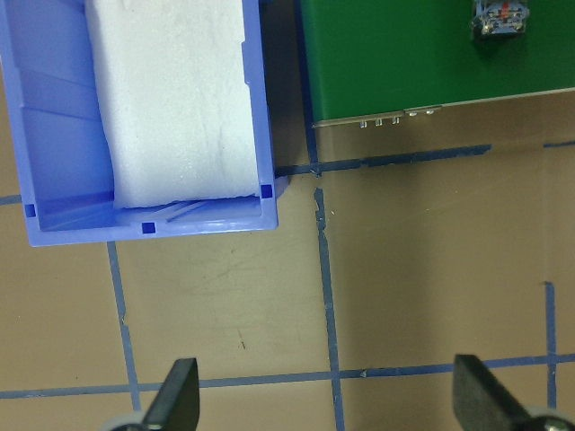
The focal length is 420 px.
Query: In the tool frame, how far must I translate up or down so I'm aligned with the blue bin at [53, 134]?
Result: up: 10.5 centimetres
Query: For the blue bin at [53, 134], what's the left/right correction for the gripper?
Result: left: 21.5 centimetres
